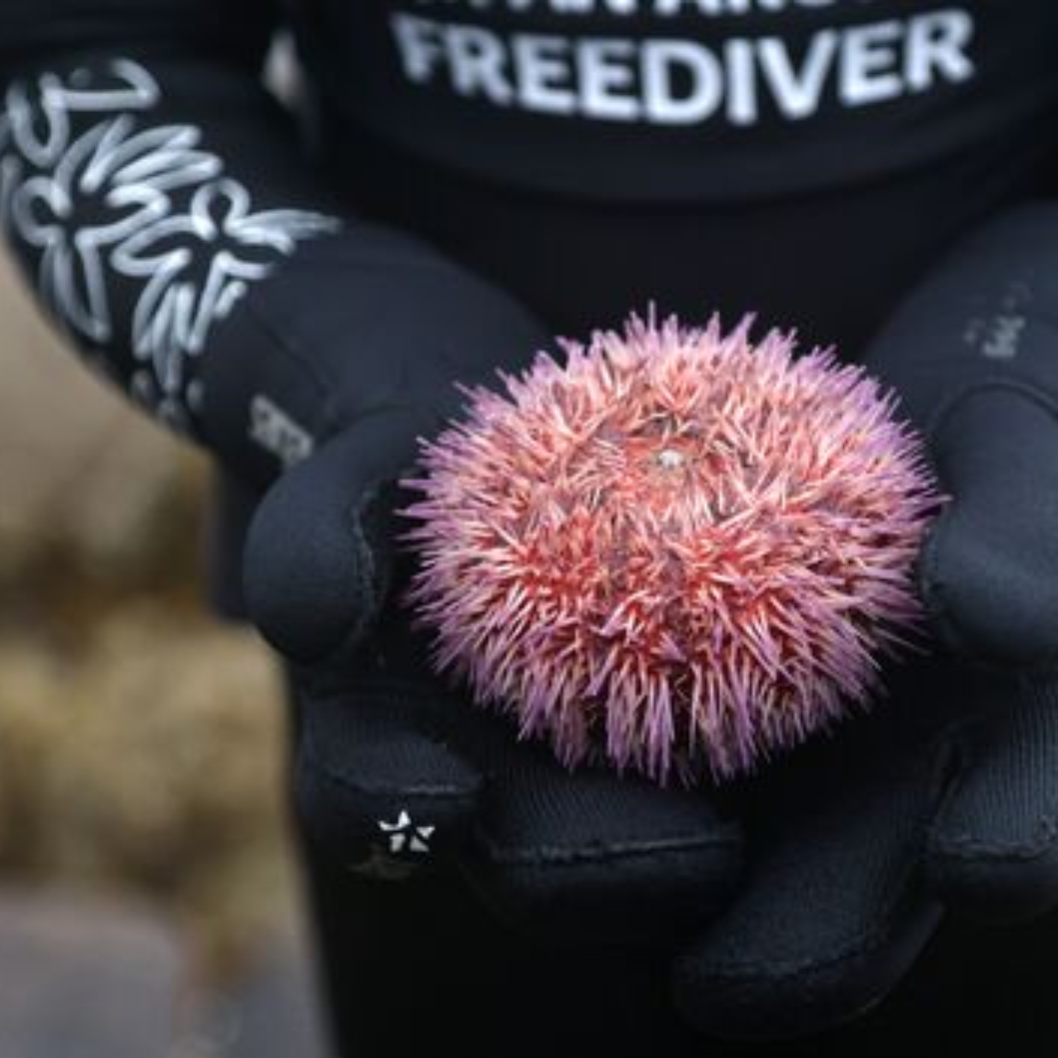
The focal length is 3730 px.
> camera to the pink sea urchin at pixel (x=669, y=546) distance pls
~78.6 centimetres
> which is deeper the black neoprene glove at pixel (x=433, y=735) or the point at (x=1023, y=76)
The point at (x=1023, y=76)
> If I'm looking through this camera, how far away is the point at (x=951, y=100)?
~95.3 centimetres
